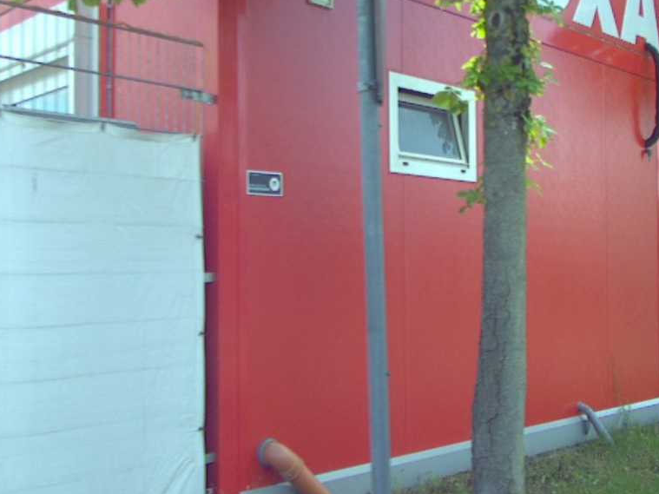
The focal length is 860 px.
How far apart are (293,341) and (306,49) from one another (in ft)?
4.63

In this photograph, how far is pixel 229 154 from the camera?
3988 millimetres

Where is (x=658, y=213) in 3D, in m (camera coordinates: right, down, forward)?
(2.62, -0.26, 7.34)

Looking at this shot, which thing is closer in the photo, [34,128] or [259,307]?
[34,128]

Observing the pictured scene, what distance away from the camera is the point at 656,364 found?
7.26 m

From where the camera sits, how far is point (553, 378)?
20.0 ft

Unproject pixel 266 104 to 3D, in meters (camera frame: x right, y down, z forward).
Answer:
(-0.30, -0.64, 4.03)

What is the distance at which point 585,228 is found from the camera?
255 inches

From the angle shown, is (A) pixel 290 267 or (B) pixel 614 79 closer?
(A) pixel 290 267

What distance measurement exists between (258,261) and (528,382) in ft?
8.17

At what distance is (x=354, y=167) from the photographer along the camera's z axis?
184 inches

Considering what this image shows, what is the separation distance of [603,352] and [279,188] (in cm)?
339

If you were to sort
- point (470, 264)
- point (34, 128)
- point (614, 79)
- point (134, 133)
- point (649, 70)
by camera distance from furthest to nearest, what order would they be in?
point (649, 70), point (614, 79), point (470, 264), point (134, 133), point (34, 128)

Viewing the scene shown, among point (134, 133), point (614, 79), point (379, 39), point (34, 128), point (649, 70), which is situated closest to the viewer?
point (379, 39)

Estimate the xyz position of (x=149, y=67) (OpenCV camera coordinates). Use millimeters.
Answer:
(-930, -891, 4374)

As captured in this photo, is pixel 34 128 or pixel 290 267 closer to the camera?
pixel 34 128

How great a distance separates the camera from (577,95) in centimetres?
645

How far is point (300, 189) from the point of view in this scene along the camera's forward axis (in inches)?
171

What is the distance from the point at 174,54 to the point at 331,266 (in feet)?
4.29

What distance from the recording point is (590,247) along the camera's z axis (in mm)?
6497

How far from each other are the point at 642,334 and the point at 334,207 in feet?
11.8

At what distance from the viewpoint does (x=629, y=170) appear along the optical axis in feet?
23.0

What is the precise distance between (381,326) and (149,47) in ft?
6.21
